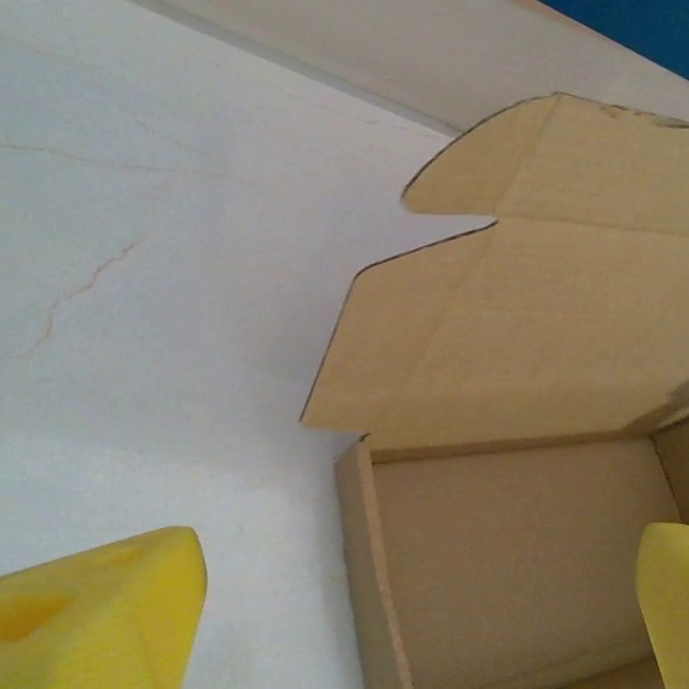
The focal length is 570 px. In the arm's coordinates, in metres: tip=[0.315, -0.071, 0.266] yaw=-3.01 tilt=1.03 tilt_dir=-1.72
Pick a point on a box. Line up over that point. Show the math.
Box: at (520, 365)
Going straight down, the gripper lands at: (226, 629)
Gap right in the picture ~ 0.117 m
Gap up in the picture ~ 0.121 m
Picture right, in the arm's axes = (cos(yaw), sin(yaw)) = (cos(-3.01), sin(-3.01)) = (-0.991, -0.131)
Picture up, in the arm's axes = (-sin(yaw), cos(yaw)) = (0.131, -0.991)
Move = gap right * picture right + gap up * picture up = 0.117 * (-0.991, -0.131) + 0.121 * (0.131, -0.991) = (-0.100, -0.135) m
New position = tip + move = (0.315, -0.071) + (-0.100, -0.135) = (0.215, -0.206) m
Length of the move = sqrt((-0.100)**2 + (-0.135)**2) = 0.168 m
Already lined up (within 0.02 m)? 0.168 >= 0.02, so no
